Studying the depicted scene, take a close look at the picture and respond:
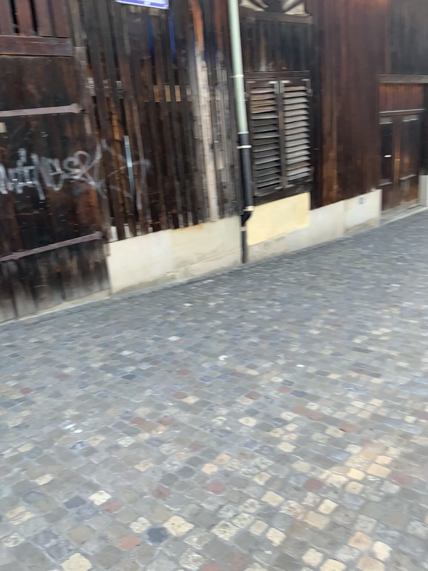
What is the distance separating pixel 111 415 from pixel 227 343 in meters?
1.49

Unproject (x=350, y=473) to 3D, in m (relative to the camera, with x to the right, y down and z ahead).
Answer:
(0.70, 0.97, 2.44)

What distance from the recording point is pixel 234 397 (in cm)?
330

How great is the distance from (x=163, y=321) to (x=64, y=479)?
262 centimetres

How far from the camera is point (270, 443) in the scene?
8.93ft

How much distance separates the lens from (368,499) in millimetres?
2244

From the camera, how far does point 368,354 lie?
13.1ft

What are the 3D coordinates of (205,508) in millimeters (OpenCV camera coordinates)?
(-45, 1043, 2205)

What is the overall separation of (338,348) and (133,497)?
2.42 m

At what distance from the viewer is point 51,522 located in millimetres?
2135

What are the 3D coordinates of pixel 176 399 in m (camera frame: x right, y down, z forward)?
(-0.27, 0.80, 3.29)

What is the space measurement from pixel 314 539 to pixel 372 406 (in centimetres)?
129

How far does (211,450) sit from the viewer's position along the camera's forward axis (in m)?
2.67

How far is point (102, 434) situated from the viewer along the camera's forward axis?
2.85m

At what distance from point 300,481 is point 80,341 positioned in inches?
107

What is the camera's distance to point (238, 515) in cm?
216

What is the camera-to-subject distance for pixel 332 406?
10.3 feet
